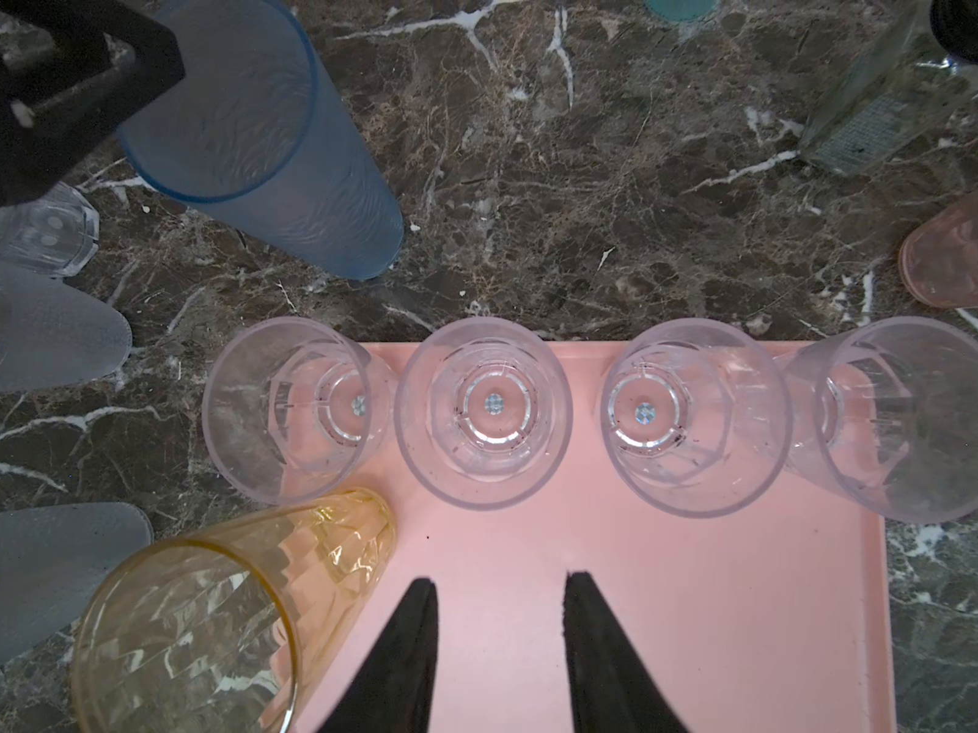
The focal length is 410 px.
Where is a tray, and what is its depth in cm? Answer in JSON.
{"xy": [749, 599], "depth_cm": 26.1}
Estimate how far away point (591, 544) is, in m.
0.269
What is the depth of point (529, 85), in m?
0.297
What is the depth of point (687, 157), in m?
0.286
